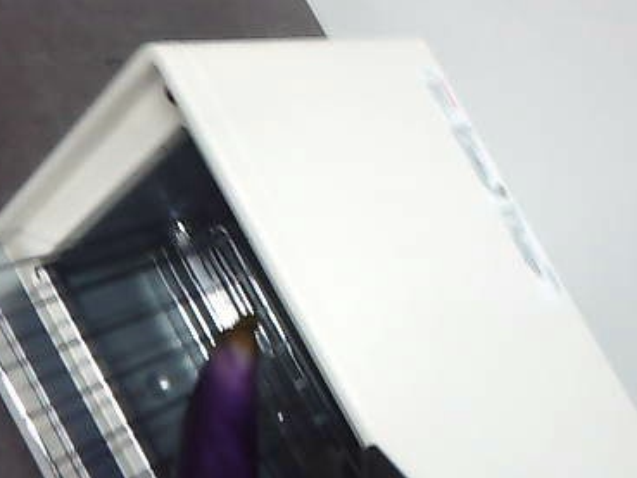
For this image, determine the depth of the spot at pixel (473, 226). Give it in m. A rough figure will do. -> 0.40 m
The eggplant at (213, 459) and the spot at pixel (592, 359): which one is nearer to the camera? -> the eggplant at (213, 459)
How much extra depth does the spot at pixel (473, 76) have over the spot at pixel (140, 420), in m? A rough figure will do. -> 0.30 m
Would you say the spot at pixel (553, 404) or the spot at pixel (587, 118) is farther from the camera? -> the spot at pixel (587, 118)
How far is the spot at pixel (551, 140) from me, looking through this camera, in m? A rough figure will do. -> 0.67 m
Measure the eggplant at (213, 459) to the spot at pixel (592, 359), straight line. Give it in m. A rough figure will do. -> 0.21 m
